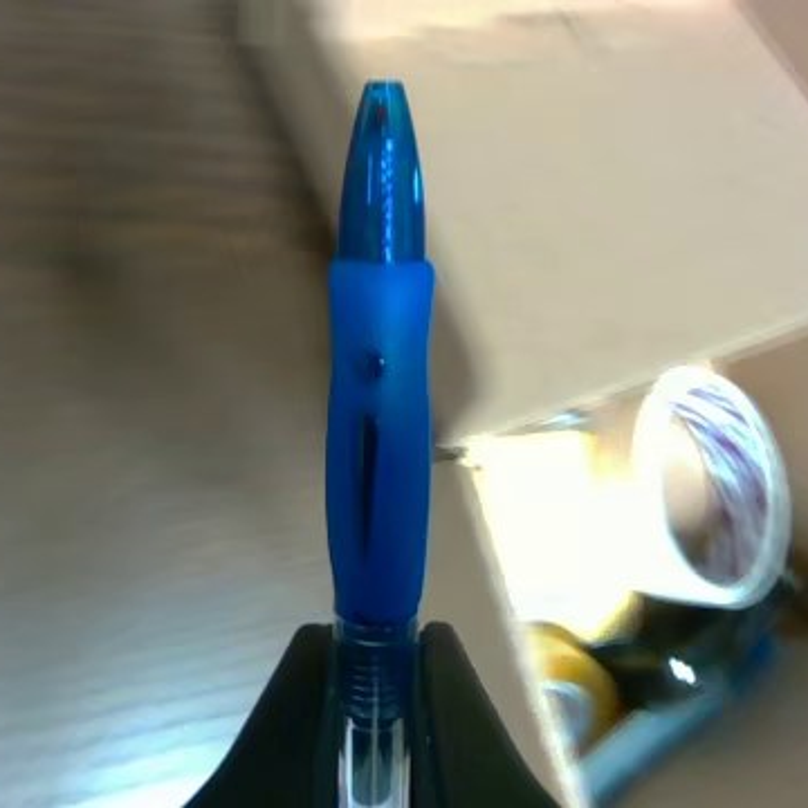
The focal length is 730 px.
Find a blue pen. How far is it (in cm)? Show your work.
Position in the image: (380, 270)
Edge pixels: (328, 442), (432, 444)
Size in the image = √((432 - 328)² + (444 - 442)²) = 104 px
True size ≈ 1.1 cm
Distance from the camera = focal length · true size / size in the image = 730 · 1.1 / 104 = 7.7 cm
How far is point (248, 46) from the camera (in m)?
0.276
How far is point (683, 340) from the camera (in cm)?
20.2
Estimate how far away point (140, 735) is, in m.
0.234
